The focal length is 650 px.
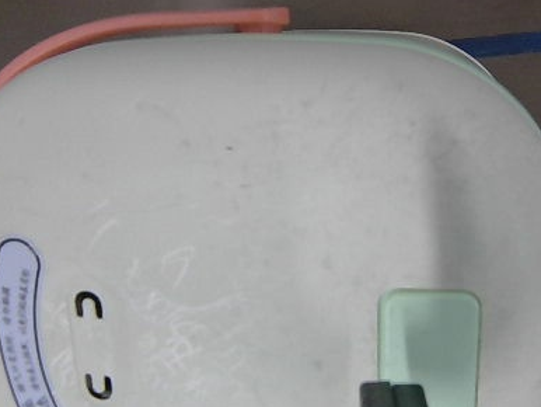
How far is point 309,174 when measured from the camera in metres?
0.160

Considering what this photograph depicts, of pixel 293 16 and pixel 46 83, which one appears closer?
pixel 46 83

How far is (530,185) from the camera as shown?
6.10 inches

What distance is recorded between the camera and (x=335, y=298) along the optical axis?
0.167m

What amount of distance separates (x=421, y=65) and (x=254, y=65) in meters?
0.042

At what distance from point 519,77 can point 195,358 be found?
8.52 inches

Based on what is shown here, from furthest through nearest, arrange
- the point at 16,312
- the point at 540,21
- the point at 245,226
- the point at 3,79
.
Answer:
the point at 540,21
the point at 3,79
the point at 16,312
the point at 245,226

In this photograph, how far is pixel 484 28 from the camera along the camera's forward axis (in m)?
0.305

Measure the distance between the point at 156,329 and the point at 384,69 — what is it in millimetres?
93

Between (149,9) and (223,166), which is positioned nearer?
(223,166)

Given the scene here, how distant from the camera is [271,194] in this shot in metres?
0.164

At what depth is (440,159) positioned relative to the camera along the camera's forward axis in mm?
153

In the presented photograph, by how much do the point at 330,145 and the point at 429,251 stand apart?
3.6cm

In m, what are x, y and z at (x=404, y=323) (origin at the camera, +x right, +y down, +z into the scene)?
(0.034, 0.031, 0.164)

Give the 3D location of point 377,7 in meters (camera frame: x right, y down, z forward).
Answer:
(0.053, -0.098, 0.317)

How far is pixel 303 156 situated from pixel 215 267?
0.038 m

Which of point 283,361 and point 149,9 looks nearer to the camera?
point 283,361

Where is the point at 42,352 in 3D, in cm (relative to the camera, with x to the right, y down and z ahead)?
(-6.4, 4.3, 19.5)

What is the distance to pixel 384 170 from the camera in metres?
0.156

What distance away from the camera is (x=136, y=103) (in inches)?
6.74

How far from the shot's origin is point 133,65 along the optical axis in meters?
0.177

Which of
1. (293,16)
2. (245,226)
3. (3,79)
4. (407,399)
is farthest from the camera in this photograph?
(293,16)

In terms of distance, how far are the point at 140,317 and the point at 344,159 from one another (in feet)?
0.236
